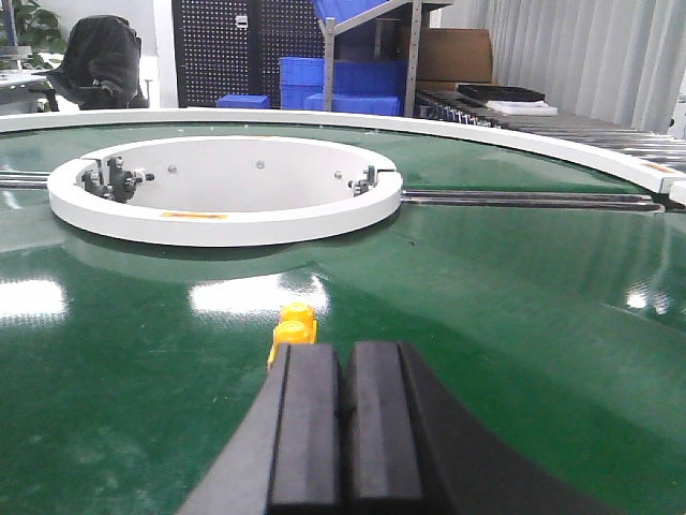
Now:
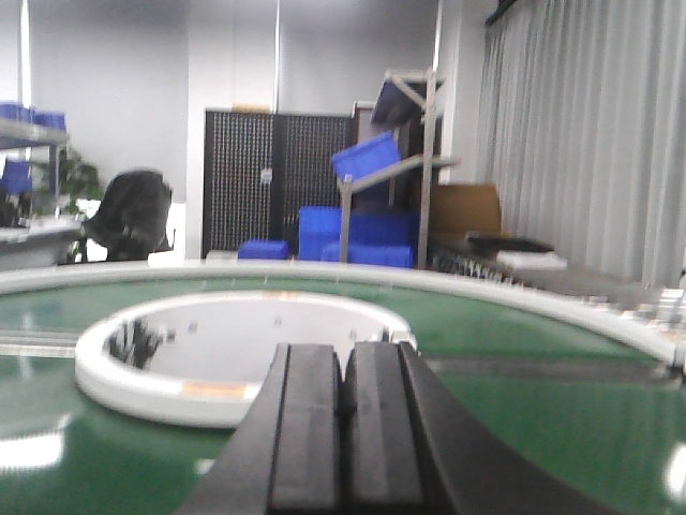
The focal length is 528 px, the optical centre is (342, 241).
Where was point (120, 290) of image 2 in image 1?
[93, 135]
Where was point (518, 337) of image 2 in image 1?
[504, 174]
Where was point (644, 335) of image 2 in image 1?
[633, 166]
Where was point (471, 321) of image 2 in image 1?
[457, 161]
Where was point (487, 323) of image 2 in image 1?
[473, 162]
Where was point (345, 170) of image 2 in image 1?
[327, 11]
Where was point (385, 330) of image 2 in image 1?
[370, 170]
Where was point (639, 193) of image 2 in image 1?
[639, 33]
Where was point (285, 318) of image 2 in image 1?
[268, 161]
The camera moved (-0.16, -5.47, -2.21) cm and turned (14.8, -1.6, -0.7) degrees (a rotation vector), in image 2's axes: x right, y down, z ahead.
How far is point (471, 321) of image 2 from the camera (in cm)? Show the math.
In image 1: (457, 161)
Lens distortion: small
Without the rotation = (457, 161) rotated by (-14.8, 1.6, 0.7) degrees = (472, 300)
Shift in y = 300 - 321 = -21 px
Pixels from centre = 300 - 241 = 59 px
Depth = (focal length * move down - pixels from centre * move ahead) / shift = (528 * (-5.47) - 59 * (-2.21)) / (-21) = (-2888.16 - (-130.39)) / (-21) = -2757.77 / (-21) = 131.3 cm
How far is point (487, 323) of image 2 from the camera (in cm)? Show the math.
In image 1: (473, 162)
Lens distortion: small
Without the rotation = (473, 162) rotated by (-14.8, 1.6, 0.7) degrees = (488, 301)
Shift in y = 301 - 323 = -22 px
Pixels from centre = 301 - 241 = 60 px
Depth = (focal length * move down - pixels from centre * move ahead) / shift = (528 * (-5.47) - 60 * (-2.21)) / (-22) = (-2888.16 - (-132.6)) / (-22) = -2755.56 / (-22) = 125.3 cm
